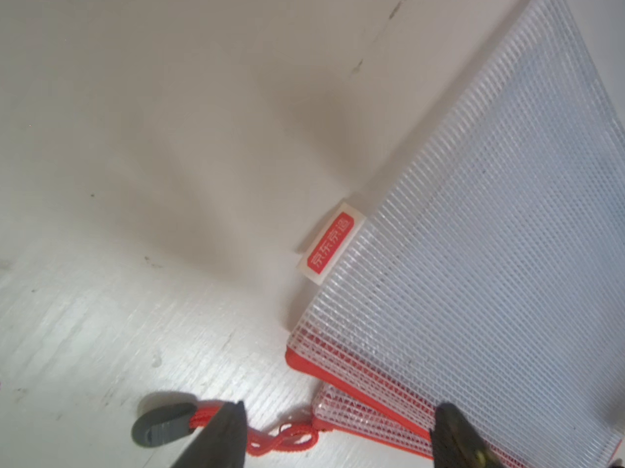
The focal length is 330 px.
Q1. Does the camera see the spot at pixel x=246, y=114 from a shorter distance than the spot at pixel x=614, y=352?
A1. Yep.

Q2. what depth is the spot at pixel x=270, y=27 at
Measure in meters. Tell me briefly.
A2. Relative to the camera, the spot at pixel x=270, y=27 sits at a depth of 0.107 meters.

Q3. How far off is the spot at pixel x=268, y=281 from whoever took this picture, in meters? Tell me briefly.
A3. From the viewpoint of this photo, the spot at pixel x=268, y=281 is 0.129 meters away.

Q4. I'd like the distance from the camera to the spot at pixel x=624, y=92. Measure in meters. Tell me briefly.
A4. The camera is separated from the spot at pixel x=624, y=92 by 0.148 meters.

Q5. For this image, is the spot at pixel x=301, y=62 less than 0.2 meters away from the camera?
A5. Yep.

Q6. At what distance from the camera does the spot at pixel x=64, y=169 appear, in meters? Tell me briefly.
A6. The depth of the spot at pixel x=64, y=169 is 0.104 meters.

